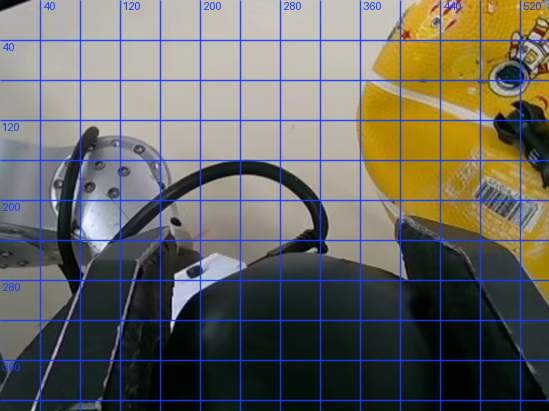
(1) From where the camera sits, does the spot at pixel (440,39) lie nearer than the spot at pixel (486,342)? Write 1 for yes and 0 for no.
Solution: 0
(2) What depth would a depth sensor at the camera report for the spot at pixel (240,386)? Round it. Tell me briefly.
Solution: The spot at pixel (240,386) appears at a camera distance of 7cm.
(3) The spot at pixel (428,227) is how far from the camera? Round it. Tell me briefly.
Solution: The distance from the camera to the spot at pixel (428,227) is 9cm.
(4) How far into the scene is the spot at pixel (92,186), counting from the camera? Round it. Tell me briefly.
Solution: The spot at pixel (92,186) lies at roughly 25cm from the camera.
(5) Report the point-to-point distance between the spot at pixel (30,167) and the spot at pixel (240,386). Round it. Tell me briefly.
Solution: The distance separating the spot at pixel (30,167) and the spot at pixel (240,386) is roughly 23cm.
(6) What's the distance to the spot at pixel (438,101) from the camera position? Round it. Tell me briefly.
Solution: The distance from the camera to the spot at pixel (438,101) is 27cm.
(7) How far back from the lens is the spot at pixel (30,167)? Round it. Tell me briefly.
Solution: Along the camera's viewing axis, the spot at pixel (30,167) is 26cm out.
